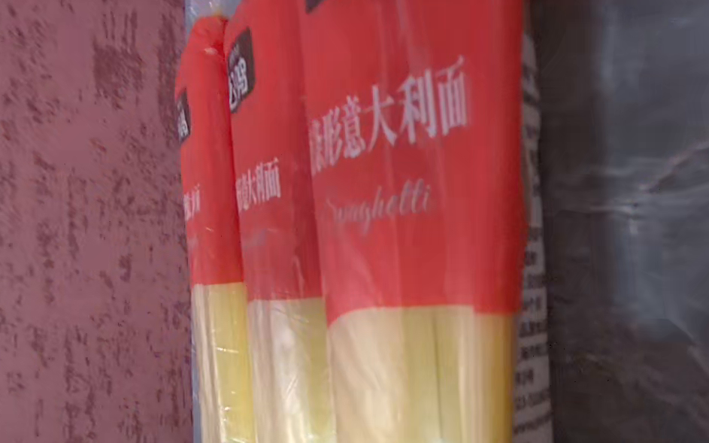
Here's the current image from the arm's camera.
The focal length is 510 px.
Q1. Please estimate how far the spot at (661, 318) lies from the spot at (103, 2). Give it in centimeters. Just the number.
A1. 45.5

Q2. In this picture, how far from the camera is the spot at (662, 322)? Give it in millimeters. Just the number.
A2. 81

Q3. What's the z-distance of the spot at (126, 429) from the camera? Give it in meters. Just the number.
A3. 0.488

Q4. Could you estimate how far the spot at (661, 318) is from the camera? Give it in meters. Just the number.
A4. 0.081

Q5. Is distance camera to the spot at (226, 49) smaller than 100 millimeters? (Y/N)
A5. N

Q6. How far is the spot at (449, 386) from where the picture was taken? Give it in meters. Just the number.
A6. 0.092

